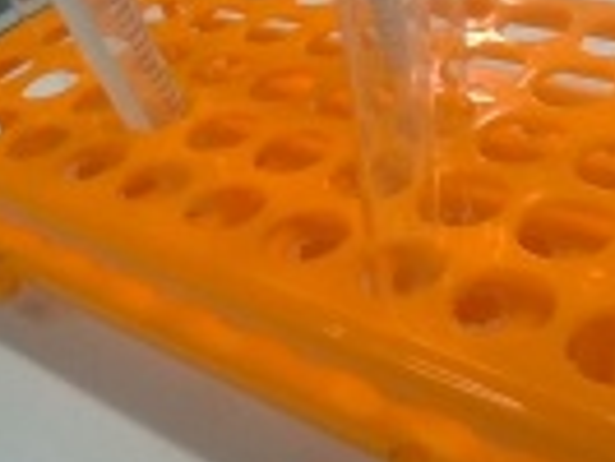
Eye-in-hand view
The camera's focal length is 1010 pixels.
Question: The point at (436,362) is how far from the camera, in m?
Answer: 0.169 metres.

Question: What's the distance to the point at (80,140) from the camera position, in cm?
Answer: 24.9 centimetres.

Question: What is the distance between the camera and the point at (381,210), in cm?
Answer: 19.7 centimetres.

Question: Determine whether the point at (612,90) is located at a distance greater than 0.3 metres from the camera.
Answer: No.

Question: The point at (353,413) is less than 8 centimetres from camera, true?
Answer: No.

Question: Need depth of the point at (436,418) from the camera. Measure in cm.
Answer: 18.7 centimetres.

